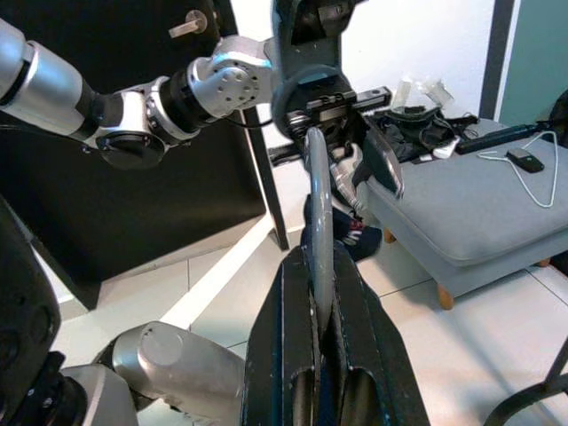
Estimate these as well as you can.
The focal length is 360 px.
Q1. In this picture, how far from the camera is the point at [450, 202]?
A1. 92.5 cm

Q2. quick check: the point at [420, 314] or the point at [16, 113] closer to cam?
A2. The point at [16, 113]

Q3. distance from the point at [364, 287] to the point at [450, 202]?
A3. 93.7 cm

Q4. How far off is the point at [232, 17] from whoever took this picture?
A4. 99.5 cm

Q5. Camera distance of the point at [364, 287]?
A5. 8.3 cm

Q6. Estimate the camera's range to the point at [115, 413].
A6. 31.2 cm

